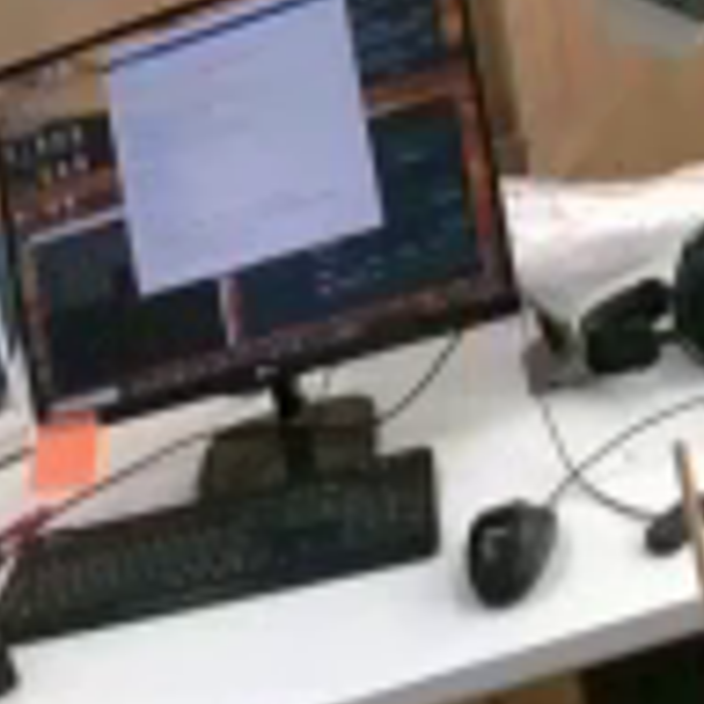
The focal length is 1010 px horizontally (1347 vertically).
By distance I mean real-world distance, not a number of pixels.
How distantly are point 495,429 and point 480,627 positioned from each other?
29.6 centimetres

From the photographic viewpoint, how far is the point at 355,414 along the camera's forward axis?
1144 millimetres

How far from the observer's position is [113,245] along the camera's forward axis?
1.084 m

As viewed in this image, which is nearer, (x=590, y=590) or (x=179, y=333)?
(x=590, y=590)

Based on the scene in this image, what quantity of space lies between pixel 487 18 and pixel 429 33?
4.825 ft

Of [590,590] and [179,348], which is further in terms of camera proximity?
[179,348]

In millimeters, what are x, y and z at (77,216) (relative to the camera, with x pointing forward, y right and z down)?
(1084, -304, -112)

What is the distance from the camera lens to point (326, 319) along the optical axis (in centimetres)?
107.0

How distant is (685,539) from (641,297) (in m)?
0.351

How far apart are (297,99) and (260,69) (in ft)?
0.151

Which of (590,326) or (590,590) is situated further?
(590,326)

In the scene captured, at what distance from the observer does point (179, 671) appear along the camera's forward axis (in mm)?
833

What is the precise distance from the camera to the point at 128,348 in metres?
1.094

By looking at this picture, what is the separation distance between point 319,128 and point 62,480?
40.4cm

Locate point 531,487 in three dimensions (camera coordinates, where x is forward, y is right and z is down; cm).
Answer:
(94.4, 15.8, 9.0)

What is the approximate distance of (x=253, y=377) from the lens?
1.085m

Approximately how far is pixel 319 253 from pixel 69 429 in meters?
0.320

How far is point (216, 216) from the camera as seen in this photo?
1070mm

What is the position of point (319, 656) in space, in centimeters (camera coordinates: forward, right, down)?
(80.1, -2.8, 17.6)

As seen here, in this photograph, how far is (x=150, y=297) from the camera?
1086mm

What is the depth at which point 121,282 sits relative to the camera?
3.568 feet
